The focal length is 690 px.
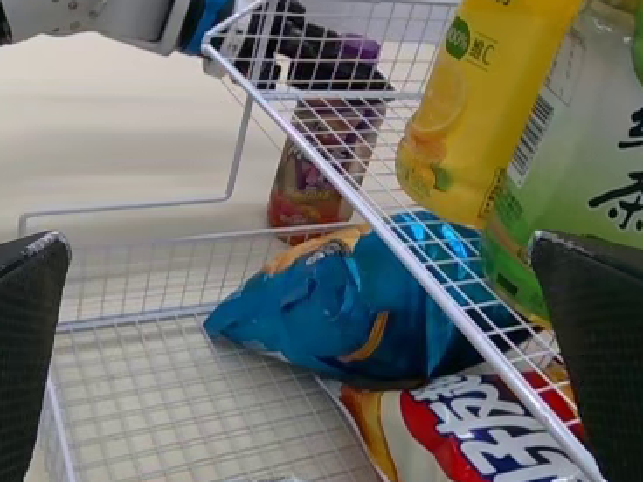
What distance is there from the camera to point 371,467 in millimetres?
343

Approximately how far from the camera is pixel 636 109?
203 millimetres

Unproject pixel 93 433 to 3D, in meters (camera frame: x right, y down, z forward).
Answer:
(-0.107, 0.090, 0.316)

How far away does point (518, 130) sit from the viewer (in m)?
0.263

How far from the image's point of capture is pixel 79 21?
14.50 inches

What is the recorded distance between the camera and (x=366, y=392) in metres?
0.332

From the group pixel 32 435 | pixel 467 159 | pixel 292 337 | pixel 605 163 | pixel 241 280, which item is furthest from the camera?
pixel 241 280

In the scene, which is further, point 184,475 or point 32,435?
point 184,475

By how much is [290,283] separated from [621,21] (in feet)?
0.587

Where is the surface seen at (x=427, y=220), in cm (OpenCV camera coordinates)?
(5.4, -1.1, 36.0)

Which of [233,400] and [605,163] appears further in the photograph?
[233,400]

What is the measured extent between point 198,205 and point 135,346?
0.151m

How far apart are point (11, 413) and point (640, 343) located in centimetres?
7.2

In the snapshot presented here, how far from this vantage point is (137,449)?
0.316m

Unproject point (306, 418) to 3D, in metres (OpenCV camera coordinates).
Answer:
(-0.008, 0.090, 0.359)

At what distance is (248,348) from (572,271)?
29.1cm

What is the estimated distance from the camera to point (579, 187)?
22.0 cm

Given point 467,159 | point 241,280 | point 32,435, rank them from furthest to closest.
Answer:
point 241,280 > point 467,159 > point 32,435

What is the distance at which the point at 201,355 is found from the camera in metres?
0.374

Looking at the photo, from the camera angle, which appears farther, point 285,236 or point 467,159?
point 285,236

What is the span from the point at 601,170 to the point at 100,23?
11.40 inches

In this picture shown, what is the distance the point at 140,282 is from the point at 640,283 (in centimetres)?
35.8

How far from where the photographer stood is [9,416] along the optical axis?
0.077 m
